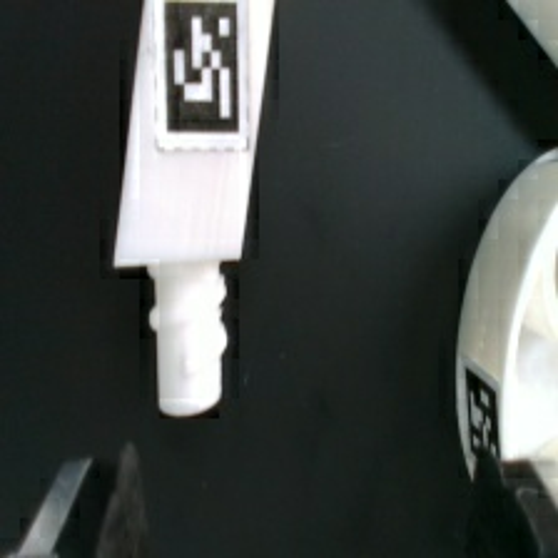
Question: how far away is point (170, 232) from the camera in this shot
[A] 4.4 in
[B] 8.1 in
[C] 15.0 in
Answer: A

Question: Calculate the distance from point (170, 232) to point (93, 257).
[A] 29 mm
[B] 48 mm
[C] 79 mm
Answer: B

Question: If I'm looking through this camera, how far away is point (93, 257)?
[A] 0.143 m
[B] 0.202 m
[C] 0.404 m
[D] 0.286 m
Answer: A

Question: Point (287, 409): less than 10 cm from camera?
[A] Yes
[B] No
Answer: B

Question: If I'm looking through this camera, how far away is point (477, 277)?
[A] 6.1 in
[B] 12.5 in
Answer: A

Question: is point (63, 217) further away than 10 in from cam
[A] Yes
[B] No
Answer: B

